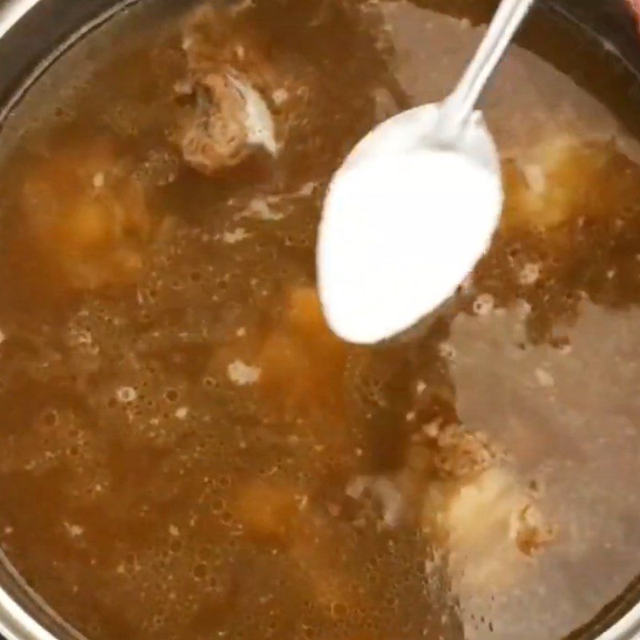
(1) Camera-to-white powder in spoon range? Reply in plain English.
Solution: I'd say 43.9 cm.
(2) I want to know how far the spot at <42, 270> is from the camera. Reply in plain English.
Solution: 46.3 cm or so.
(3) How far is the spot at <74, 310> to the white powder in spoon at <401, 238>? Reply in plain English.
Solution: Just about 9.3 cm.
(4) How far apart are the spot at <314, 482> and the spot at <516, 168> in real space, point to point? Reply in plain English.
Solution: About 10.2 cm apart.
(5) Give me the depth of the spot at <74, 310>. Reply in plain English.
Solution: 46.0 cm.
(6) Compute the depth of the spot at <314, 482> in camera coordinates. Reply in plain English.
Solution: Estimated at 45.4 cm.
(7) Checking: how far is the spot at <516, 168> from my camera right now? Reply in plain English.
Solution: Maybe 46.1 cm.
